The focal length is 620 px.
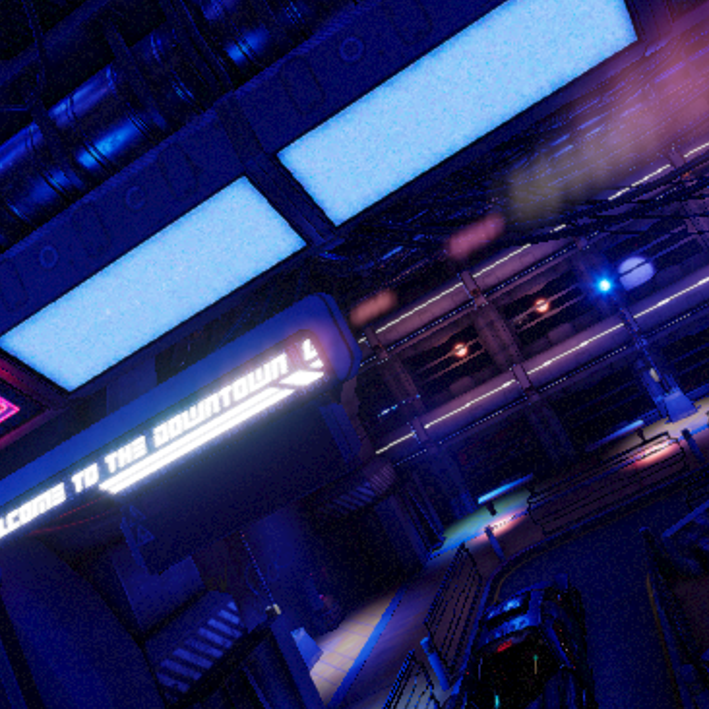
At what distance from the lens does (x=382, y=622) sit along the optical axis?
2073 cm

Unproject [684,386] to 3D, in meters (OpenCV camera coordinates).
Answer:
(13.80, 1.26, 24.90)

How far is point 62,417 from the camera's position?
535 inches

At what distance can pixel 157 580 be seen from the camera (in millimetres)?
14525

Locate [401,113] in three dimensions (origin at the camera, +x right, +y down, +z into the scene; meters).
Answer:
(0.60, -3.03, 7.41)

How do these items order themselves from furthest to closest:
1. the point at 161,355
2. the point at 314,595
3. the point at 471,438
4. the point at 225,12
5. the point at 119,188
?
the point at 471,438 > the point at 314,595 > the point at 161,355 > the point at 119,188 > the point at 225,12

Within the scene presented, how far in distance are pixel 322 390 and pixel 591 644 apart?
10112 millimetres

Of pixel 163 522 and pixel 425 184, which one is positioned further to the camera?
pixel 425 184

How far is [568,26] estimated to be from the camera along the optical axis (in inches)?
266

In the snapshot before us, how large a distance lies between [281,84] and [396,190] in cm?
197

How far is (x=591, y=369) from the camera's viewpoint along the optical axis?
2522cm

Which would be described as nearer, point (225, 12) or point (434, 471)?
point (225, 12)

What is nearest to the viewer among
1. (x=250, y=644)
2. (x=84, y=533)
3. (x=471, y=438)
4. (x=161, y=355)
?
(x=84, y=533)

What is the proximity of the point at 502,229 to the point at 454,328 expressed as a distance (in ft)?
66.4

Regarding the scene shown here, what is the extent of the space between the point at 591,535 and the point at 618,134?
14123mm

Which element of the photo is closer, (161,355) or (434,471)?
(161,355)

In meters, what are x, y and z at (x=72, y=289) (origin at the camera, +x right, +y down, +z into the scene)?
(-3.77, -0.95, 8.78)

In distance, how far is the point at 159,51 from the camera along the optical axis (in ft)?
26.8

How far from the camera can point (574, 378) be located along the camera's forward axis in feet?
83.7

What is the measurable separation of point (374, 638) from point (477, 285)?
13839 millimetres

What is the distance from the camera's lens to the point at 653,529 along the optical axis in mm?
16181

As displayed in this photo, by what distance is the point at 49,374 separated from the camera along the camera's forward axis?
391 inches

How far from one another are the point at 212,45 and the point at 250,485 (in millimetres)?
5533
